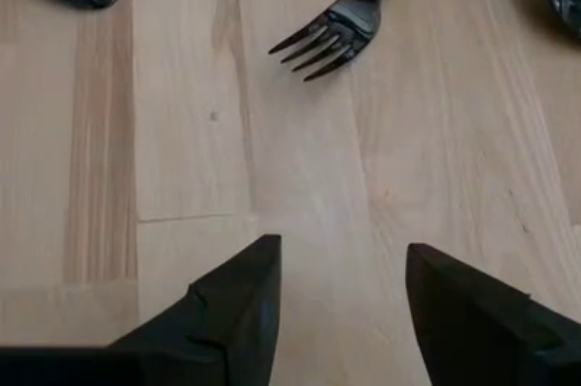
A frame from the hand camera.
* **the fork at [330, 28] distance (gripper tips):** 128 mm
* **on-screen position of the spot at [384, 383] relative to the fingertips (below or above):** below
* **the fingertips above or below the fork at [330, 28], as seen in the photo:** below
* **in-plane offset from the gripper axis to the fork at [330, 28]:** 1 mm right and 40 mm up
